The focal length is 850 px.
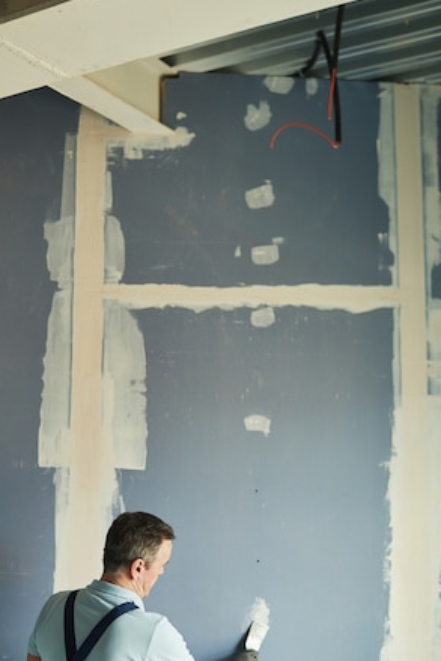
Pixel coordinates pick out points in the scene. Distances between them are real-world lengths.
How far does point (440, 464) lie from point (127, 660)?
4.27 ft

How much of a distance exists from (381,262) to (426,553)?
3.23 feet

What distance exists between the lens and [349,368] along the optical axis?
9.42 feet

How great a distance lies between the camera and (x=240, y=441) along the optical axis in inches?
111

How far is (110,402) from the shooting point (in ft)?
9.28

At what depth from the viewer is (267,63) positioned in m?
2.99

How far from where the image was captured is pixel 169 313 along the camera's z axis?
2.88 meters

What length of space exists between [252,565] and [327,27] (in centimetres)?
175

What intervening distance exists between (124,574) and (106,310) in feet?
3.27

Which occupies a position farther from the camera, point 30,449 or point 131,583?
point 30,449

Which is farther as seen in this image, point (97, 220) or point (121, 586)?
point (97, 220)

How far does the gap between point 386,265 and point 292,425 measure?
0.63m

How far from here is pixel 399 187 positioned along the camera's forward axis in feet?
9.74

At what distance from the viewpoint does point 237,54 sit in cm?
291

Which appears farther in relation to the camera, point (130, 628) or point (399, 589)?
point (399, 589)

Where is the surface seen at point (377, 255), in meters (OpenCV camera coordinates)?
(0.53, -0.26, 2.93)

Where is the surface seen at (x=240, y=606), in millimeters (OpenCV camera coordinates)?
(64, 901, 2748)

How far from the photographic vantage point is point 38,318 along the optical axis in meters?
2.87

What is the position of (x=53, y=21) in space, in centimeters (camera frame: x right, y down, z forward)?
(-37, -68, 192)

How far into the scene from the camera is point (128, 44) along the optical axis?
6.53ft

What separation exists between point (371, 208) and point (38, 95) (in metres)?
1.22
